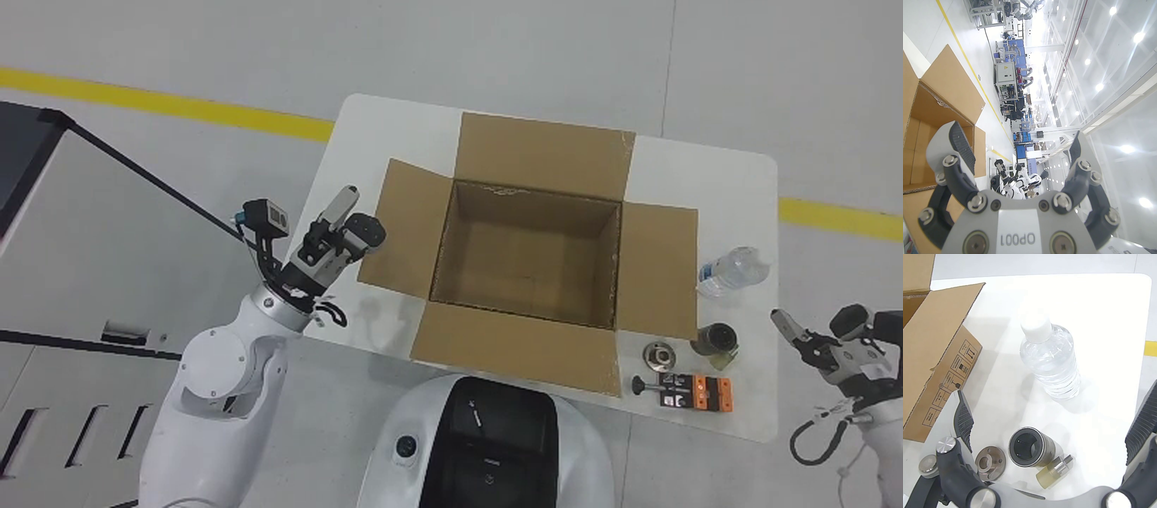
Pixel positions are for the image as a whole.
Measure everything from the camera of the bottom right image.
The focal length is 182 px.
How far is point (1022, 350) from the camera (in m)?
0.218
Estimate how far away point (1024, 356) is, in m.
0.216
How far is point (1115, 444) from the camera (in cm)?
27.1
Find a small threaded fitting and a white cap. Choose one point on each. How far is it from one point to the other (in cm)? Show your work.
Small threaded fitting: at (1056, 468), depth: about 25.7 cm
White cap: at (1036, 327), depth: about 17.3 cm
Difference in the image plane: about 18.3 cm
Depth difference = 25.7 - 17.3 = 8.4 cm
Total distance = sqrt(difference in the image plane^2 + depth difference^2) = sqrt(18.3^2 + 8.4^2) = 20.1 cm
